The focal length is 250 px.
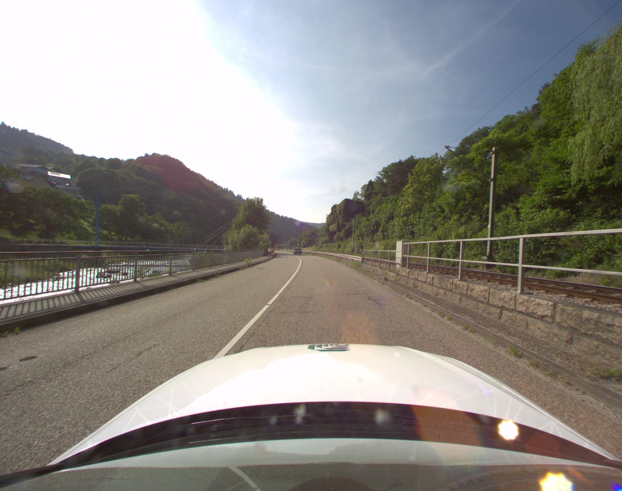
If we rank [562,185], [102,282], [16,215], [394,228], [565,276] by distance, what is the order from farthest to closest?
[16,215]
[394,228]
[562,185]
[565,276]
[102,282]

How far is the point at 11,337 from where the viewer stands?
478 cm

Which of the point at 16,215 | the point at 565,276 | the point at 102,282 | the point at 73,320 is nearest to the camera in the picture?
the point at 73,320

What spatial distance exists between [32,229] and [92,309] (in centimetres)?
10685

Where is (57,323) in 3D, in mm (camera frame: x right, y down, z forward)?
(-5280, 1597, 5609)

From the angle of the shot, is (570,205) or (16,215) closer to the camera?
(570,205)

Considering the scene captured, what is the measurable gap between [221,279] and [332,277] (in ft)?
18.5

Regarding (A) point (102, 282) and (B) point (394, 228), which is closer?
(A) point (102, 282)

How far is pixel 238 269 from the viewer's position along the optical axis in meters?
18.9

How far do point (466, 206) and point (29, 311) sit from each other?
29012 mm

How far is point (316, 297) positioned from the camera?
26.6 feet

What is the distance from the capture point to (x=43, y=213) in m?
75.2

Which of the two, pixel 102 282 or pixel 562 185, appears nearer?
pixel 102 282

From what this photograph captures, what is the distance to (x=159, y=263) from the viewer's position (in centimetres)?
1198

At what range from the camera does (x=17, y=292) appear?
6.45 meters

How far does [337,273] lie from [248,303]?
8805 millimetres

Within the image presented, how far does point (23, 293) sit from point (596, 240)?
1863 cm

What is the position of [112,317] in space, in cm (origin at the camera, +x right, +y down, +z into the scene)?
(-453, 163, 607)

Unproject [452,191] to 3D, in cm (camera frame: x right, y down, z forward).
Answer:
(1370, -515, 2388)

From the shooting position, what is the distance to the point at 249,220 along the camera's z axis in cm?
6551

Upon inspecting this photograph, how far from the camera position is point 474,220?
23089 mm

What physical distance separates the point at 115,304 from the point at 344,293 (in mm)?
6682

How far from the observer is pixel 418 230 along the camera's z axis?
32.2 metres
